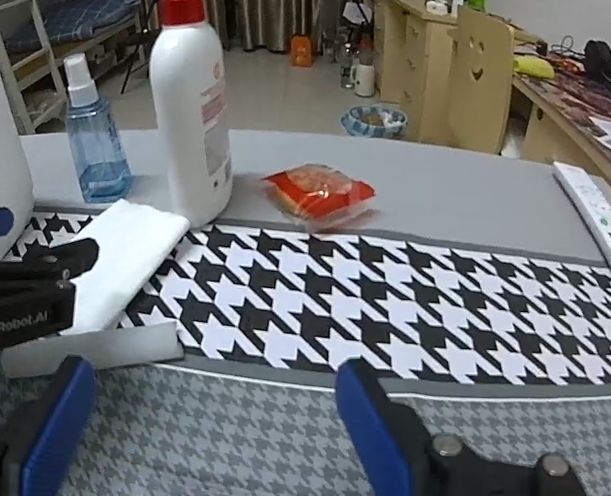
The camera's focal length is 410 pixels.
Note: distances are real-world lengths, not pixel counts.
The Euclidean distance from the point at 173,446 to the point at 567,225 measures 378 mm.
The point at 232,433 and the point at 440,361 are 123 mm apart.
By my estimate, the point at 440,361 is 225 mm from the camera.
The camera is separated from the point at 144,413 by 185 mm.
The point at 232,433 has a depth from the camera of 184 mm.
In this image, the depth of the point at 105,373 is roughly 201 mm.
